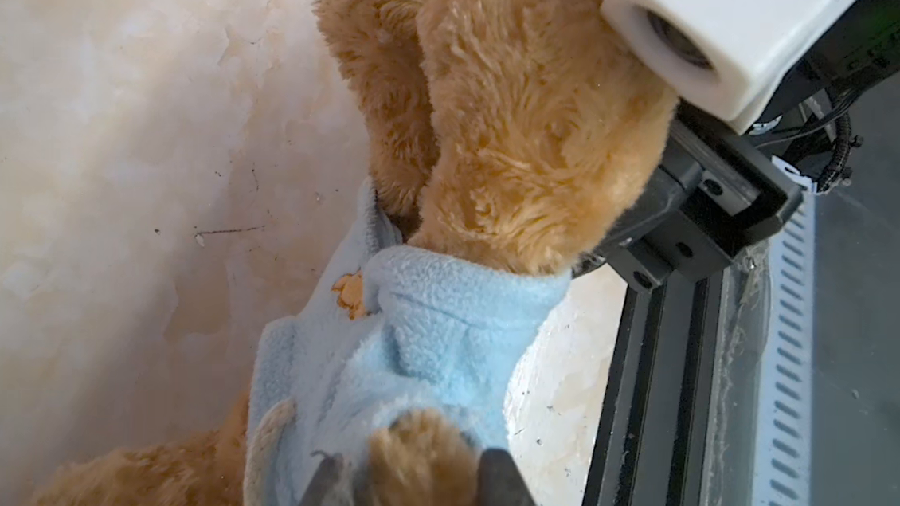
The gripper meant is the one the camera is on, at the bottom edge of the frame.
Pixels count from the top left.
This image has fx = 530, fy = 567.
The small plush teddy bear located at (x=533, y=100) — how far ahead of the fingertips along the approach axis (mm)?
52 mm more.
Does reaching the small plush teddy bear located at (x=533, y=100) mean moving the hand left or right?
From what I can see, right.
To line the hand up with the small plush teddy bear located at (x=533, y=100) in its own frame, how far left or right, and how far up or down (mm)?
It's 28 mm to the right and 50 mm up.
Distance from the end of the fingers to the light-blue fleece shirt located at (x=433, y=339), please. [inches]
That's about 1.3 in.
